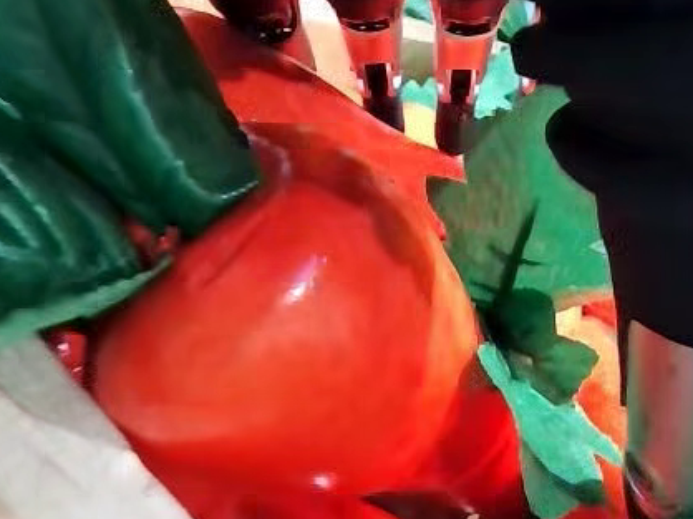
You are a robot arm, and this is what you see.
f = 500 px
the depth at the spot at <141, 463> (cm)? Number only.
8.9
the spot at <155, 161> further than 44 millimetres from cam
Yep.
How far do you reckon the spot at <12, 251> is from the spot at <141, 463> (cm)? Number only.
3.8
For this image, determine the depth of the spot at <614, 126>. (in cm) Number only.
5.6
